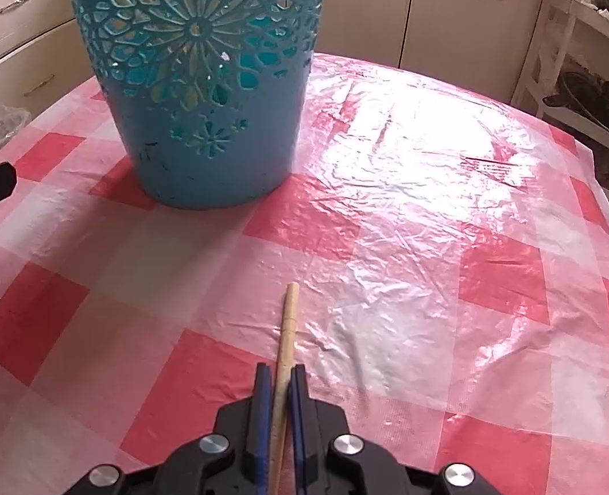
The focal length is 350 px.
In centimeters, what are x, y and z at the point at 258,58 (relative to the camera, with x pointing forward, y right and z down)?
(13.0, -1.7, -7.9)

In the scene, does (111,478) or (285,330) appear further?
(285,330)

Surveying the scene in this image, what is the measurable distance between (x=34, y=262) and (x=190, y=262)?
9.6cm

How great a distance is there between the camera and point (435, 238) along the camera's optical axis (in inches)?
7.18

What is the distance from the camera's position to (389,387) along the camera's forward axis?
126mm

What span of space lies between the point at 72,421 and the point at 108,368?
28 mm

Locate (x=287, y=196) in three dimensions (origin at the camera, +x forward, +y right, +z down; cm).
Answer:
(19.7, -0.9, -2.9)

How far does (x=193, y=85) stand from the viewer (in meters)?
0.13

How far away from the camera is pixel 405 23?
0.87 m

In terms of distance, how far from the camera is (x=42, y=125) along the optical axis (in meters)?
0.25

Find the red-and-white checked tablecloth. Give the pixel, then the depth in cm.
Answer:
[454, 262], 17.2 cm

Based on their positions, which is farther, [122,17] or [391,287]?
[391,287]

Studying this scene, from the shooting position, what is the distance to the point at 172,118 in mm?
139

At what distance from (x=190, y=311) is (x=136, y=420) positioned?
2.05 inches

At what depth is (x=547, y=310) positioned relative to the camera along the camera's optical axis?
0.15 meters

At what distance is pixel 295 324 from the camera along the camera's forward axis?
14.3cm

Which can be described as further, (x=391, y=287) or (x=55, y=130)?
(x=55, y=130)

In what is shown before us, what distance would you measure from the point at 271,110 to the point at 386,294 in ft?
0.33
